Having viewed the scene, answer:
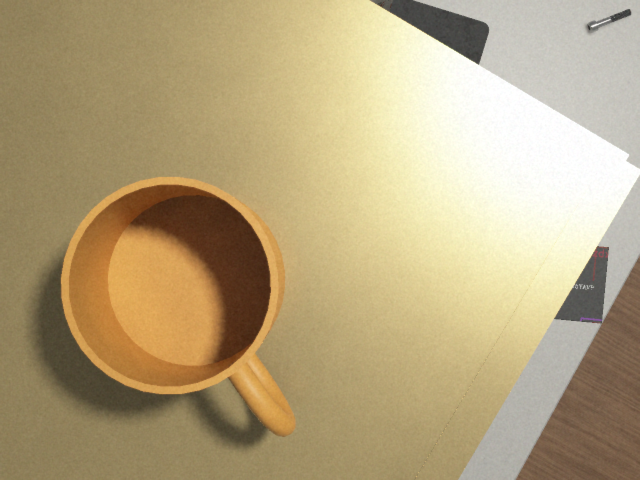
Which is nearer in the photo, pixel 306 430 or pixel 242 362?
pixel 242 362

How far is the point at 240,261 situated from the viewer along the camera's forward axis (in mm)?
469

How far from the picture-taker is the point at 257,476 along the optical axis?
1.548 ft

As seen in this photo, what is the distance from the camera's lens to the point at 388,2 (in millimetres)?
1020

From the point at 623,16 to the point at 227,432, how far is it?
829 mm

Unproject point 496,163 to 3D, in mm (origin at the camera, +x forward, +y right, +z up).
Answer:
(474, 83, 36)

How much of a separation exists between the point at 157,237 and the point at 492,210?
0.16 metres

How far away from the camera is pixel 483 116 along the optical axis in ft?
1.56

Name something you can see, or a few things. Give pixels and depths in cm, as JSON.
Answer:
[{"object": "mug", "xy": [178, 292], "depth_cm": 46.9}]

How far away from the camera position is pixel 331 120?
0.47 meters

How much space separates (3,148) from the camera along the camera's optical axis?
0.47 metres

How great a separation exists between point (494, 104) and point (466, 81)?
1.7 centimetres

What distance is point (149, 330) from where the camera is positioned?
1.538ft

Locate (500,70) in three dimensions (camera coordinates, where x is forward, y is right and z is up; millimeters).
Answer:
(1131, 203, 191)

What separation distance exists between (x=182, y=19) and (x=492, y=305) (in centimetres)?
19.9

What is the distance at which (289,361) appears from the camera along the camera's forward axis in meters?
0.47

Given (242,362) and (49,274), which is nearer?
(242,362)

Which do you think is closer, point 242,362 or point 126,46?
point 242,362
